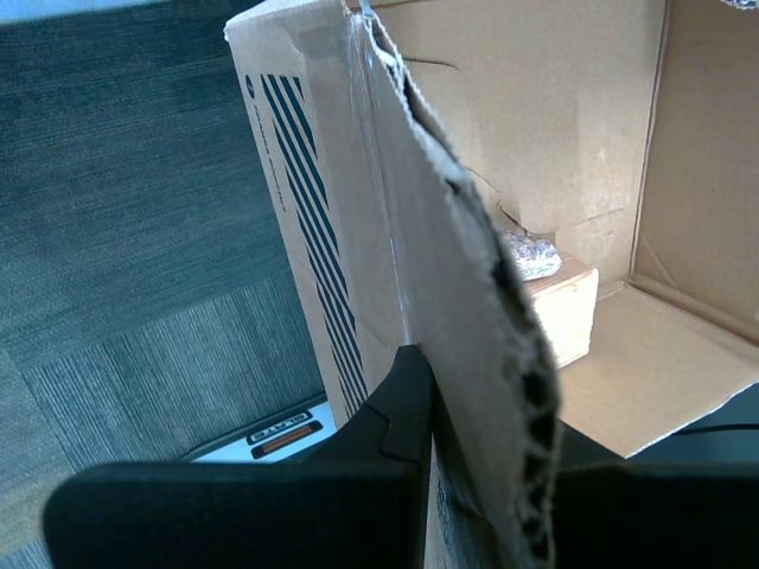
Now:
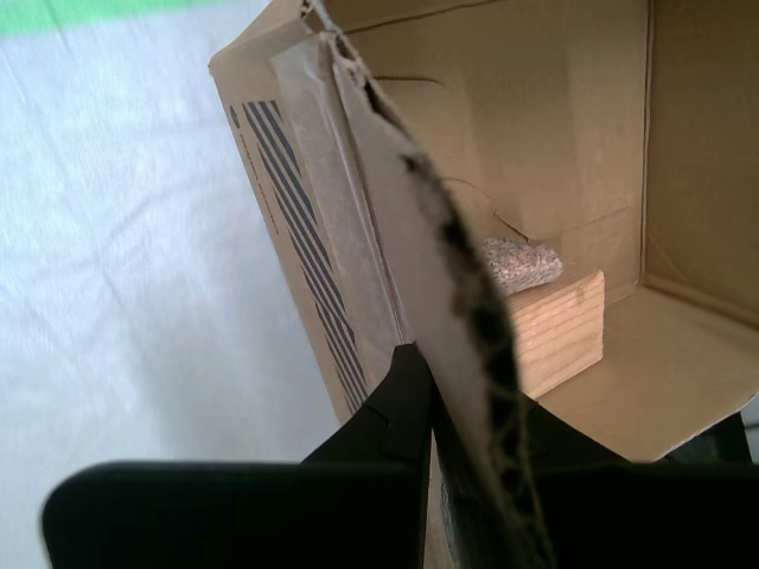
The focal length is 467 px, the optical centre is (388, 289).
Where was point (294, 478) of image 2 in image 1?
on the gripper
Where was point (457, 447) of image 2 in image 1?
on the gripper
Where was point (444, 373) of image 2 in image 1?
on the gripper
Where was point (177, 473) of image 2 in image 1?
on the gripper
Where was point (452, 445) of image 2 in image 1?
on the gripper
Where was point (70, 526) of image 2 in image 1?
on the gripper
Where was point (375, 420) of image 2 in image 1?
on the gripper
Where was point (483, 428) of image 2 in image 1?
on the gripper
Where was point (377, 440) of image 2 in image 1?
on the gripper
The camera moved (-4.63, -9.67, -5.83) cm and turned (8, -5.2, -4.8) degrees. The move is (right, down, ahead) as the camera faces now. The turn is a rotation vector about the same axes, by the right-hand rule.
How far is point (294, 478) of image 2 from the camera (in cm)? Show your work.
Match in image 1: it moves with the camera, so can't triangulate
Estimated depth ≈ 3.4 cm
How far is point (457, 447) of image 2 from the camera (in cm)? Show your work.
Match in image 1: it moves with the camera, so can't triangulate
Estimated depth ≈ 8.3 cm
